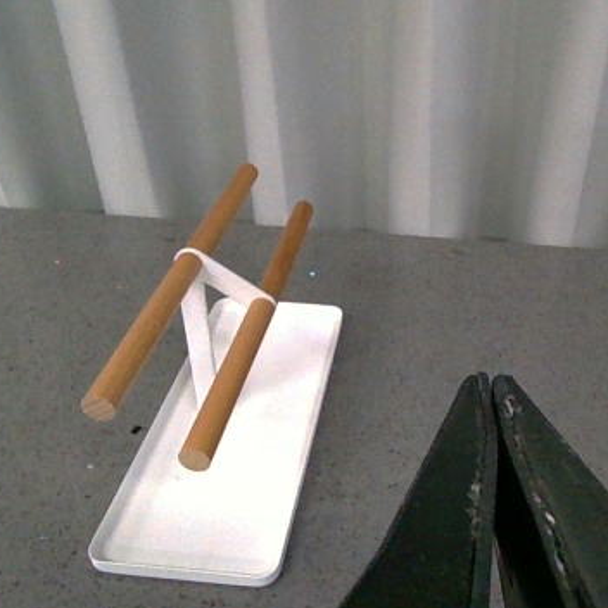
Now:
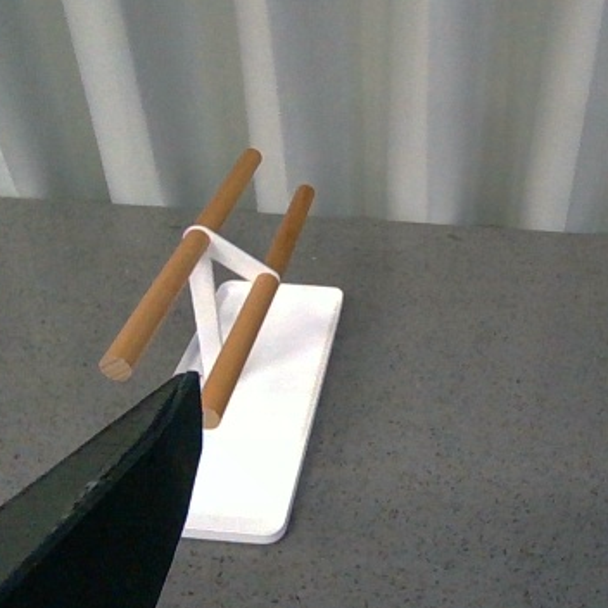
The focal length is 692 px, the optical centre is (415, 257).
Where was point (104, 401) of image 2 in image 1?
[92, 428]
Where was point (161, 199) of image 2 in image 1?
[156, 210]
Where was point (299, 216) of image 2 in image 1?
[297, 236]
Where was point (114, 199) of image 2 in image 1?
[108, 210]
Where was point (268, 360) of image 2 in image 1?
[265, 384]
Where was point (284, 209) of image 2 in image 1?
[282, 223]
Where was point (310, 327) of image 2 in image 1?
[308, 349]
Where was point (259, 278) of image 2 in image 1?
[254, 305]
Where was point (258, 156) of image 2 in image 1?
[254, 171]
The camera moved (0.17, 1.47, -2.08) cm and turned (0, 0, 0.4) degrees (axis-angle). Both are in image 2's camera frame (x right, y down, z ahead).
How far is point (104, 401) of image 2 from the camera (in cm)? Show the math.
Same point in image 1: (92, 428)
Lens distortion: small
Corrected for the turn = (92, 428) rotated by (0, 0, -0.4) degrees = (93, 430)
Disparity in y = 430 - 401 = 29 px
Pixels from centre = 430 - 257 = 173 px
Depth = (focal length * move down - pixels from centre * move ahead) / disparity = (692 * 1.47 - 173 * (-2.08)) / 29 = (1017.24 - (-359.84)) / 29 = 1377.08 / 29 = 47.5 cm
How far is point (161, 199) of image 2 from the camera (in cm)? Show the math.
Same point in image 1: (156, 210)
Lens distortion: small
Corrected for the turn = (156, 210) rotated by (0, 0, -0.4) degrees = (156, 212)
Disparity in y = 212 - 199 = 13 px
Pixels from centre = 212 - 257 = -45 px
Depth = (focal length * move down - pixels from centre * move ahead) / disparity = (692 * 1.47 - (-45) * (-2.08)) / 13 = (1017.24 - 93.6) / 13 = 923.64 / 13 = 71.0 cm
